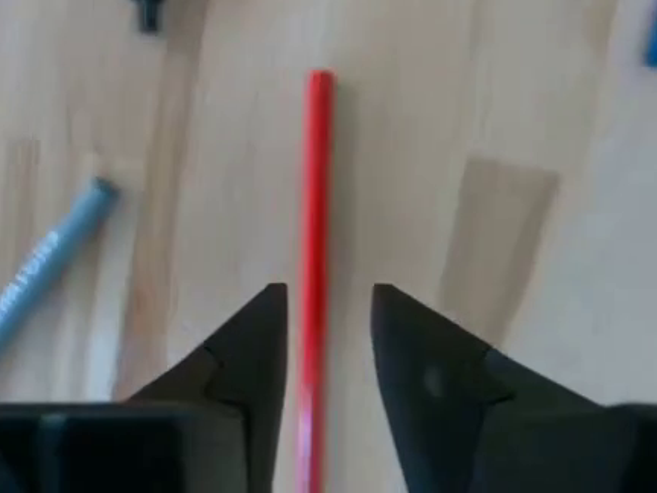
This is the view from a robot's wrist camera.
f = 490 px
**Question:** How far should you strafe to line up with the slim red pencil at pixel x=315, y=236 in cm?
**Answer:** 0.3 to the left

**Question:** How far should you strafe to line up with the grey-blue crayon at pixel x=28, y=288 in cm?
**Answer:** 8.4 to the left

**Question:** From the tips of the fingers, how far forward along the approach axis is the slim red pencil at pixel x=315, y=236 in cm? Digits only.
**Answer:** 4.0

